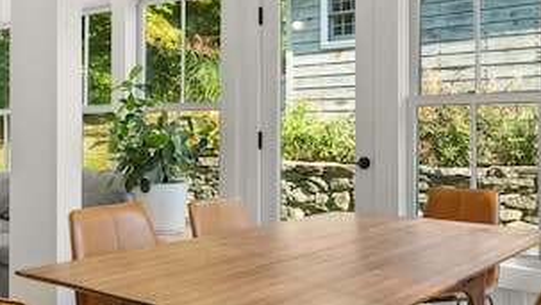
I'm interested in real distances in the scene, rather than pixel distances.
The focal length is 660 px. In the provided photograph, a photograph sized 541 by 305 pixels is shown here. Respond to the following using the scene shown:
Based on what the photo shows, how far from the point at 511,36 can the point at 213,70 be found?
6.75ft

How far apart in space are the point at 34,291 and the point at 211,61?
2.11 meters

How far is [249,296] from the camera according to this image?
5.08ft

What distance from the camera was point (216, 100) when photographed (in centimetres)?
463

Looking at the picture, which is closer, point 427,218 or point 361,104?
point 427,218

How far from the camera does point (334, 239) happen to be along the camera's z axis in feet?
7.78

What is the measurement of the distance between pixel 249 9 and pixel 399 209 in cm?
167

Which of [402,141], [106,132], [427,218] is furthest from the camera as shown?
[106,132]

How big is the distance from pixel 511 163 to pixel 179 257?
218cm

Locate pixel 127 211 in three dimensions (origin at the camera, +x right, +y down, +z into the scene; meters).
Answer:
(-0.54, 0.22, 2.48)

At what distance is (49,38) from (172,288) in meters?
1.93

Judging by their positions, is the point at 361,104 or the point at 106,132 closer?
the point at 361,104

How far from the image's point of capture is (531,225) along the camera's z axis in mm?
3451

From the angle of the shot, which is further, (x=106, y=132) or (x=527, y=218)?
(x=106, y=132)

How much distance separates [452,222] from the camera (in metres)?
2.89

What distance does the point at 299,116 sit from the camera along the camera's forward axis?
13.9 ft

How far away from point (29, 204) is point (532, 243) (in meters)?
2.29

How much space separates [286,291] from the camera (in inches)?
62.9

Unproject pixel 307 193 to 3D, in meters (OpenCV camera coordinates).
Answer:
(0.24, 0.26, 4.24)

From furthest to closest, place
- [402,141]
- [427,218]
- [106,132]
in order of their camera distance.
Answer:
[106,132] → [402,141] → [427,218]

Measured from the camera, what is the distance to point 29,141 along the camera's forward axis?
127 inches

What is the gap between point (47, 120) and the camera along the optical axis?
3.13m

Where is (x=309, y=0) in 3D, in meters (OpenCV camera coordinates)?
(0.25, -0.96, 4.16)
